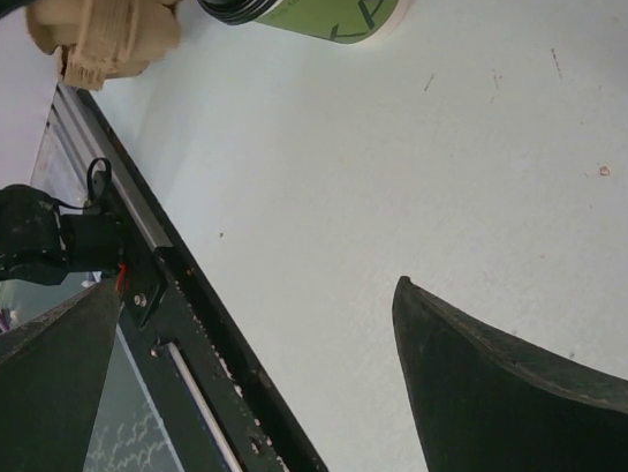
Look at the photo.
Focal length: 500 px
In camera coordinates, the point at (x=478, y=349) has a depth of 9.7 cm.
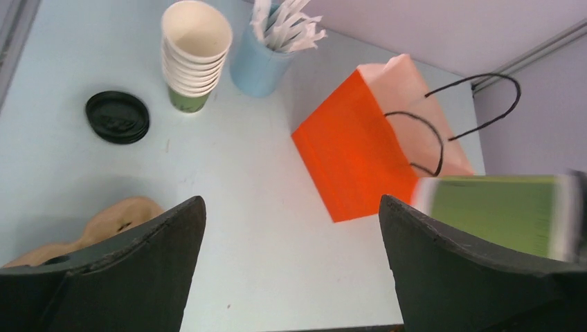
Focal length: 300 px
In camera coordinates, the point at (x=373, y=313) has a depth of 61.0 cm.
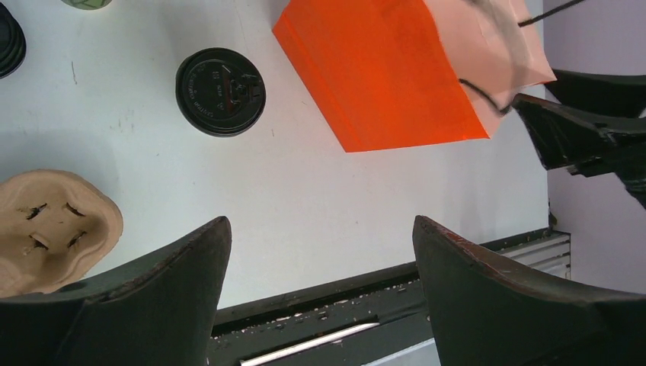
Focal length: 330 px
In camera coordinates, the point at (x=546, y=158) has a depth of 32.9 cm.
